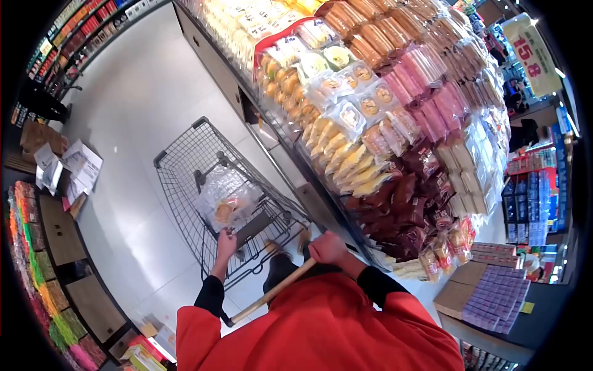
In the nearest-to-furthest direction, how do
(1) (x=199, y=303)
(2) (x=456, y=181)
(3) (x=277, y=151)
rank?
1. (1) (x=199, y=303)
2. (2) (x=456, y=181)
3. (3) (x=277, y=151)

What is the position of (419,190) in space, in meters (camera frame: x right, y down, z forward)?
(0.400, 0.017, 0.517)

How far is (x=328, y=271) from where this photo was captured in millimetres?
590

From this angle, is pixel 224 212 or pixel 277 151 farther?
pixel 277 151

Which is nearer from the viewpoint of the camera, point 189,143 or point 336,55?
point 336,55

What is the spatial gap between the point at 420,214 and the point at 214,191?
102.7cm

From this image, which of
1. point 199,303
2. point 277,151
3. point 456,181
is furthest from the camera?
point 277,151

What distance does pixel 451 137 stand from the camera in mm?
407

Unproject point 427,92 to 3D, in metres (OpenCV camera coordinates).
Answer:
(0.386, -0.270, 0.407)

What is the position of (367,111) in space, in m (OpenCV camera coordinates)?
(0.203, -0.206, 0.481)

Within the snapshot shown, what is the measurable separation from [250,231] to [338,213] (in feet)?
1.38

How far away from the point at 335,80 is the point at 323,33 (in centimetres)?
20.9

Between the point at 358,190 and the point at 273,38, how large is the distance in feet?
1.93

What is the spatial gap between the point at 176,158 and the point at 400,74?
3.689ft

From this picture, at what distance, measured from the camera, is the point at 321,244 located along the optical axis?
1.895 feet

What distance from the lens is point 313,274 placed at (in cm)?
58.1

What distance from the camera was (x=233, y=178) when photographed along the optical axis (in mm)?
1065

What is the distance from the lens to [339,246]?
0.58 meters

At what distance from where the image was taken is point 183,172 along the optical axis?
3.289 ft

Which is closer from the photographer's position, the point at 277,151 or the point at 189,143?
the point at 189,143

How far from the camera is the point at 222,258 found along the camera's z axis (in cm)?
55.5

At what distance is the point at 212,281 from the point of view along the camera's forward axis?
47.8 centimetres

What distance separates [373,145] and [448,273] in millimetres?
616
